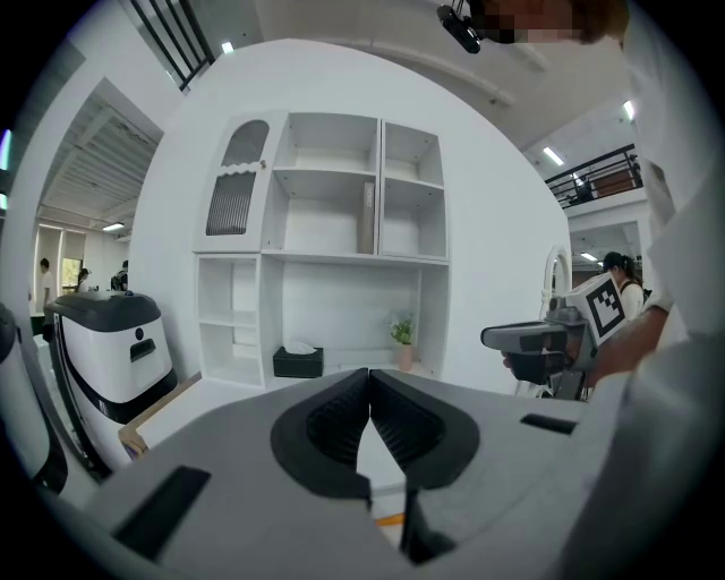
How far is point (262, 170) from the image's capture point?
494 mm

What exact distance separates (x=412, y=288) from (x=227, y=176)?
958 mm

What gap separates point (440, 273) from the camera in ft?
2.222

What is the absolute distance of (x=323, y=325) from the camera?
2.616 feet

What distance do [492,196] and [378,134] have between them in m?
0.890

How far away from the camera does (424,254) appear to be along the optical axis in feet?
2.590

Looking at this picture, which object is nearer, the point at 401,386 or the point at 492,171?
the point at 401,386

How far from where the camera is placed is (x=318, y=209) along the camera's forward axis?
771mm

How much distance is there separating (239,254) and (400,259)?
0.565 meters

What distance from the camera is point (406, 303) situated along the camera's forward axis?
850 mm

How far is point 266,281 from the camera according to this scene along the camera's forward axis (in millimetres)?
581

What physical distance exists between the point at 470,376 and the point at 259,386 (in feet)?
3.788

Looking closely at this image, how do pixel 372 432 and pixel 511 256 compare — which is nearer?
pixel 372 432

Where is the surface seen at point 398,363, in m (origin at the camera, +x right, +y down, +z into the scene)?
(0.175, 0.389, 0.822)

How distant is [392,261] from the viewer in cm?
61.4

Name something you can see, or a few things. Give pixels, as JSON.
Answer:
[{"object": "screwdriver", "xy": [391, 519]}]

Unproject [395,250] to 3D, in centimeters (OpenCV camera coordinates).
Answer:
(15.9, -18.1, 83.2)

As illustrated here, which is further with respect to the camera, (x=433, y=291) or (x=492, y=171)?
(x=492, y=171)
